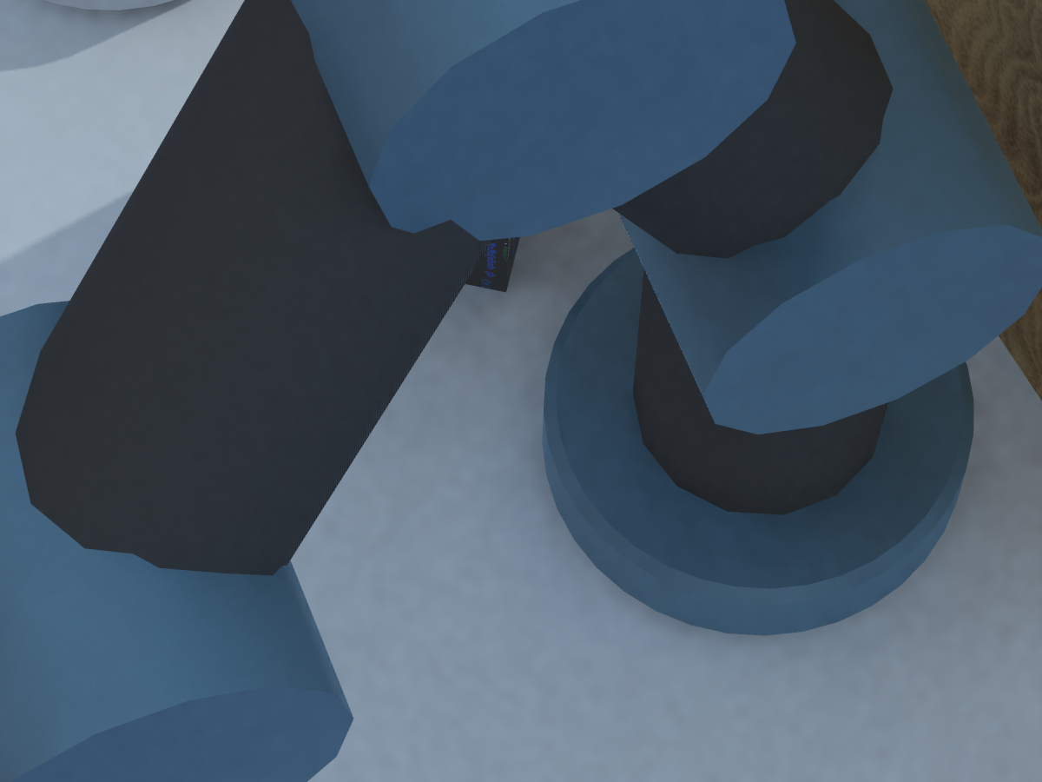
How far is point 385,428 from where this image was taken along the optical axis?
1.294m

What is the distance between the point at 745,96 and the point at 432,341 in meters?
0.393

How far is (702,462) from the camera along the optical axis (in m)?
1.221

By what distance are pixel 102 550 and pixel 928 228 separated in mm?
249

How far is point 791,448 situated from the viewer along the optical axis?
1196 millimetres

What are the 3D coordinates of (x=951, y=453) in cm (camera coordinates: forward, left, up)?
(125.4, -14.2, -2.1)

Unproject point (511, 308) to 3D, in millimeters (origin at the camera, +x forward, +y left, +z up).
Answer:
(1314, 3, 28)

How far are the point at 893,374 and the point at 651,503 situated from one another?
145 millimetres

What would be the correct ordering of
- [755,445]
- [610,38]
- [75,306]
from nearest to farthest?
1. [610,38]
2. [75,306]
3. [755,445]

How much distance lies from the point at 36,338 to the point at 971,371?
0.425 meters

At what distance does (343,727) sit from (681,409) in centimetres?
23.3

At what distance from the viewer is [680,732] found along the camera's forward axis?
1248 millimetres

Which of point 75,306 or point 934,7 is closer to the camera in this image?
point 75,306

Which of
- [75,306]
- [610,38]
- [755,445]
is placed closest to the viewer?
[610,38]

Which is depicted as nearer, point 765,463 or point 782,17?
point 782,17

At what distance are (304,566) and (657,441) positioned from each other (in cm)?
12.9

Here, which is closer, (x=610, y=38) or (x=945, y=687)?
(x=610, y=38)

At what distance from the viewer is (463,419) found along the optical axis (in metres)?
1.295

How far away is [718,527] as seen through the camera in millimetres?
1241

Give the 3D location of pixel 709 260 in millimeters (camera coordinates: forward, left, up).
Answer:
(1066, -53, 37)

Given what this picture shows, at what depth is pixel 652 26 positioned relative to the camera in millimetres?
879

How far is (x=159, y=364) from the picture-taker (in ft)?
3.092

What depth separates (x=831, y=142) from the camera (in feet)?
3.386
